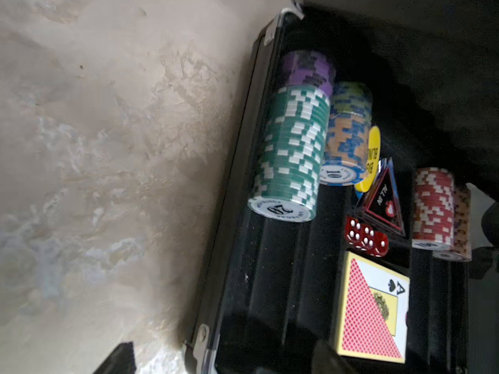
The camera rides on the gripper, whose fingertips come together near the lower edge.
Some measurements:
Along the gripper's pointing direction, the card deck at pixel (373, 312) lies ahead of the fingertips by 8.5 cm.
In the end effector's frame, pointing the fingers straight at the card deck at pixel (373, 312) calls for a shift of 11.4 cm right and 7.7 cm down.
